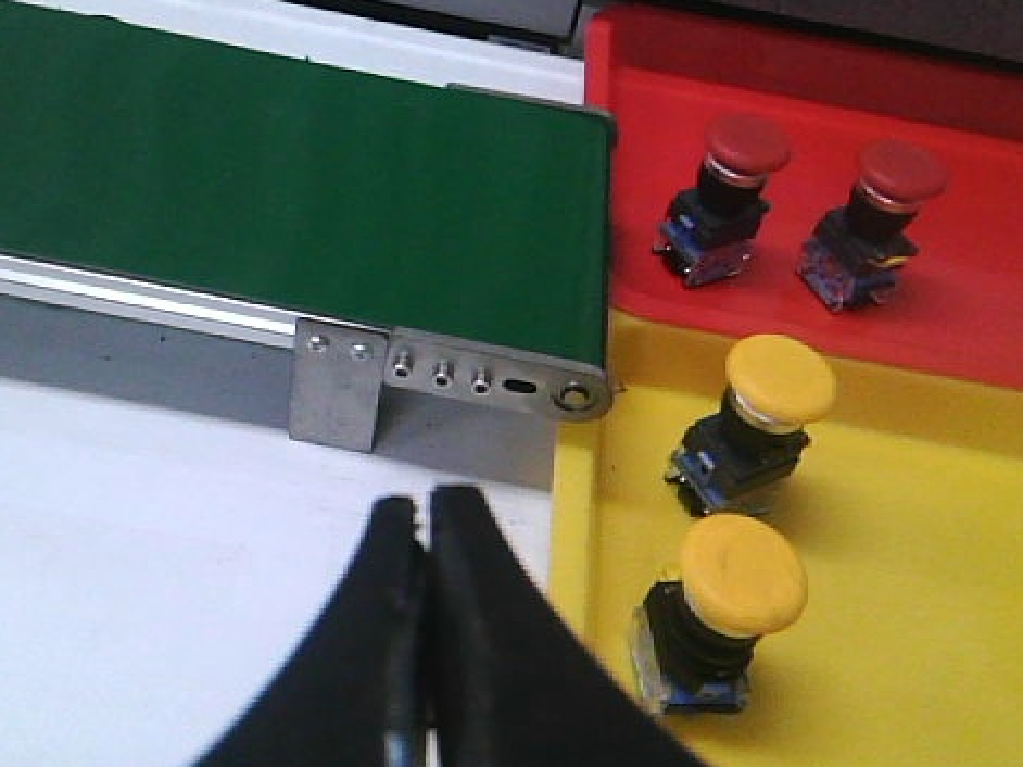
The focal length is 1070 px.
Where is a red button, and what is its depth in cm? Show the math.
Location: (746, 144)
Edge pixels: (706, 145), (787, 145)
Size in the image = 787 - 706 = 81 px
Real size ≈ 3.5 cm
Depth = focal length × real size / size in the image = 1070 × 3.5 / 81 = 46.2 cm
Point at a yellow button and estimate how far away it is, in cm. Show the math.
Location: (741, 574)
Edge pixels: (680, 574), (804, 574)
Size in the image = 804 - 680 = 124 px
Real size ≈ 3.6 cm
Depth = focal length × real size / size in the image = 1070 × 3.6 / 124 = 31.1 cm
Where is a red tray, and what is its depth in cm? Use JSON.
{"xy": [1006, 298], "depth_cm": 52.6}
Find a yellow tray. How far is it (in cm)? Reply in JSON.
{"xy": [939, 689], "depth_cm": 37.5}
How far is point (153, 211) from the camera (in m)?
0.397
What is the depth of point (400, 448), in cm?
42.3
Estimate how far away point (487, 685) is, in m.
0.076
